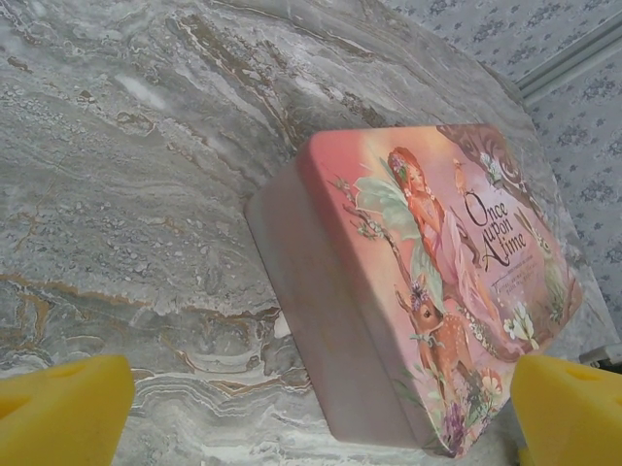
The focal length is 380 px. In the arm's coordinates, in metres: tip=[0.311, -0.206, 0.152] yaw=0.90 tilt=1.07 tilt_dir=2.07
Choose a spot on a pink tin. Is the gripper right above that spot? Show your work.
Pink tin: pixel (420, 274)
Where the gripper would land: (162, 406)
Offset right in the image ≈ 0.102 m
Offset up in the image ≈ 0.067 m
Image right, in the arm's axes = (cos(yaw), sin(yaw)) = (cos(0.90), sin(0.90)) = (0.622, 0.783)
Image up, in the arm's axes = (-sin(yaw), cos(yaw)) = (-0.783, 0.622)
Move = offset right · image right + offset up · image up = 0.102 · (0.622, 0.783) + 0.067 · (-0.783, 0.622) = (0.011, 0.122) m
Goal = tip + move = (0.311, -0.206) + (0.011, 0.122) = (0.322, -0.084) m
Length of the move = √(0.011² + 0.122²) = 0.122 m
Lined up (within 0.02 m)? 0.122 ≥ 0.02, so no
